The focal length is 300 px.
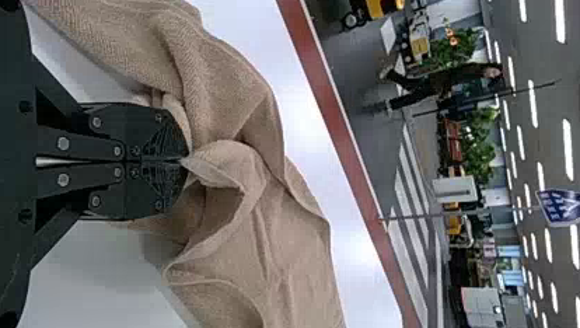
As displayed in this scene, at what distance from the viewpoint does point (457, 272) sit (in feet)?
25.948

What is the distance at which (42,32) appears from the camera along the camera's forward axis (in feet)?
0.801

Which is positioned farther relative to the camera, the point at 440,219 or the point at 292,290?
the point at 440,219

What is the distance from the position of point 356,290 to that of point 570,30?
6022 mm

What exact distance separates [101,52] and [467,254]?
9826mm

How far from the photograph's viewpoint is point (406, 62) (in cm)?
814.8

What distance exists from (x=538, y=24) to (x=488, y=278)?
6.282m

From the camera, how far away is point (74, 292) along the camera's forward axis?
9.03 inches

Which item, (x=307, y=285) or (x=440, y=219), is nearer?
(x=307, y=285)

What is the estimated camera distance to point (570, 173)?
216.02 inches

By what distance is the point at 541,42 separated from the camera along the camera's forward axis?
5.835 metres

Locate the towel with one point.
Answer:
[224, 100]

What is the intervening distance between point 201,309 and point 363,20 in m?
4.111

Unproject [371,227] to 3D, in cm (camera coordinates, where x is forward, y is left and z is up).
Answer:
(332.5, -89.7, -69.8)

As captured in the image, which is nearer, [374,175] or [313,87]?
[313,87]

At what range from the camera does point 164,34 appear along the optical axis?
0.289m

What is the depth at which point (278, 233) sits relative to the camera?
40.7 centimetres

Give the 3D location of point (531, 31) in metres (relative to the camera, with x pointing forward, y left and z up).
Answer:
(6.280, -5.076, 2.784)
